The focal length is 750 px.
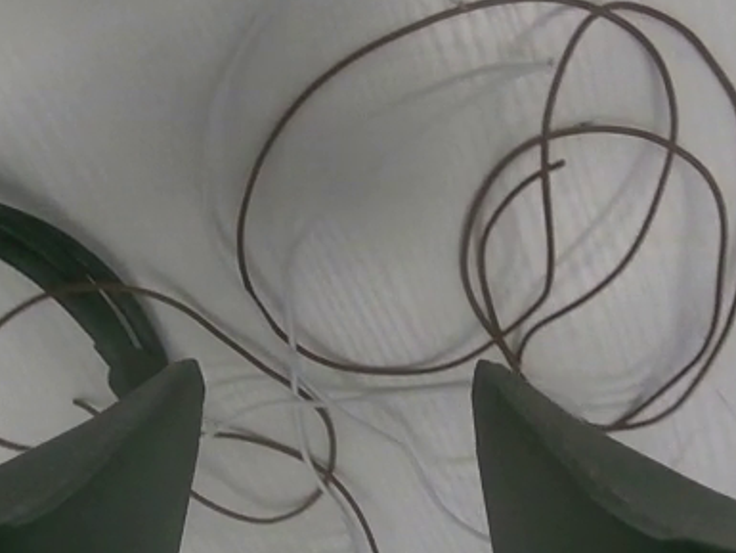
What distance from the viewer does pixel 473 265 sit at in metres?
0.212

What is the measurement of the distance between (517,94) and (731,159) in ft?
0.201

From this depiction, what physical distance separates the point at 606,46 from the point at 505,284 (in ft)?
0.222

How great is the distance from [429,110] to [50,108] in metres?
0.099

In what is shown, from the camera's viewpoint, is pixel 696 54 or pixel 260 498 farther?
pixel 260 498

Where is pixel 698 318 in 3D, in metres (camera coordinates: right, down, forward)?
(0.096, 0.012, 0.220)

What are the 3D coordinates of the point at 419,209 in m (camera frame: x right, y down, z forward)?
(0.014, -0.018, 0.206)

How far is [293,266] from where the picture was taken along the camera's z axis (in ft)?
0.692

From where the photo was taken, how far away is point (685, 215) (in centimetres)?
20.9

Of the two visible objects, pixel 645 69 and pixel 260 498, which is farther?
pixel 260 498

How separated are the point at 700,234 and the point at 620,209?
0.024m

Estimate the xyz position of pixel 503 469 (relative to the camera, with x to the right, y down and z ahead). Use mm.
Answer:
(22, 31, 120)

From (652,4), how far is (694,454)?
0.447ft

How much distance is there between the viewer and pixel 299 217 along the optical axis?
20.6 cm

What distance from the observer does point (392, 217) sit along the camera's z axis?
0.207m

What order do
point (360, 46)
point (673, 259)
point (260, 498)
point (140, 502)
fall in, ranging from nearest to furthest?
point (140, 502) < point (360, 46) < point (673, 259) < point (260, 498)

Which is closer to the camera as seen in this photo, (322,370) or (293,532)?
(322,370)

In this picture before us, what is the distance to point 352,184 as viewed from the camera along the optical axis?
0.667 feet

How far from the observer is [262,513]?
0.241 metres

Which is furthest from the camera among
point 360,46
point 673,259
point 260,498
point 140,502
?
point 260,498

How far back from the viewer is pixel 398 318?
217 millimetres

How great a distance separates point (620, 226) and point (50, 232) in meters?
0.155

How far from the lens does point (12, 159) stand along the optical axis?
0.198 m
